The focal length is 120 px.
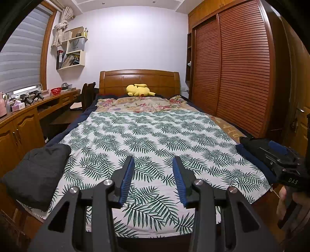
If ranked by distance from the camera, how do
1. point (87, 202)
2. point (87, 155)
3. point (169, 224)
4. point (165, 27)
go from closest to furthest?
point (87, 202), point (169, 224), point (87, 155), point (165, 27)

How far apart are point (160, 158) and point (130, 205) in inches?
11.75

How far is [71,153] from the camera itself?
21.16 inches

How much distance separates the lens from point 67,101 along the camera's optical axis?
144.8 centimetres

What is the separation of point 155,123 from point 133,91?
3.311 feet

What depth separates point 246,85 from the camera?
75.5 centimetres

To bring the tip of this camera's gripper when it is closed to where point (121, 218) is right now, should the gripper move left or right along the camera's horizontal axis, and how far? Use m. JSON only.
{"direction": "left", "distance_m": 0.089}

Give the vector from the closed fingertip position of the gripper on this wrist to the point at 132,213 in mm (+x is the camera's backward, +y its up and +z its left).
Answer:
(-143, -203, 60)

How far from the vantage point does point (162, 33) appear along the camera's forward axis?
1.715 m

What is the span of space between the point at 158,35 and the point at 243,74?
68.97 inches

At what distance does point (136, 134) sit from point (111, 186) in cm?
72.4

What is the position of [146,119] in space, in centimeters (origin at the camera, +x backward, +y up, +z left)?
(-107.5, 8.7, 6.3)

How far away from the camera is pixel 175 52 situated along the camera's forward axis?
6.268 feet

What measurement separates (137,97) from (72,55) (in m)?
1.468

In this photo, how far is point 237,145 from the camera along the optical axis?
0.592 m

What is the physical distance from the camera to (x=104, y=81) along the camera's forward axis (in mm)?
1841

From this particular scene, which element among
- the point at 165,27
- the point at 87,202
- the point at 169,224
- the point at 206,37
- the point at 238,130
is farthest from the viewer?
the point at 165,27

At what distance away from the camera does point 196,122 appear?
974 mm

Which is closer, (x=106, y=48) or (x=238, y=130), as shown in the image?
(x=238, y=130)

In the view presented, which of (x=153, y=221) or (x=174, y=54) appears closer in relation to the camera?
(x=153, y=221)

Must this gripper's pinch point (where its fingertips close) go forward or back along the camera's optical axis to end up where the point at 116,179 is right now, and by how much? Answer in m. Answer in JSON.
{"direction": "back", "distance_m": 0.050}

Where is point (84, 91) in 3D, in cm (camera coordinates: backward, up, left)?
(-121.8, 45.7, 83.9)

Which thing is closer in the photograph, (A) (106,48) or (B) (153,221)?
(B) (153,221)

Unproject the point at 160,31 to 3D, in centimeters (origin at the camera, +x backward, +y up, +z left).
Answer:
(-169.0, 185.6, -13.5)

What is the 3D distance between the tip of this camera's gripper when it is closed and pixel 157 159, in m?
0.445

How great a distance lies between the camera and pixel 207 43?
3.891 ft

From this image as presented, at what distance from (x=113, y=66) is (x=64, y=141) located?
1.713 metres
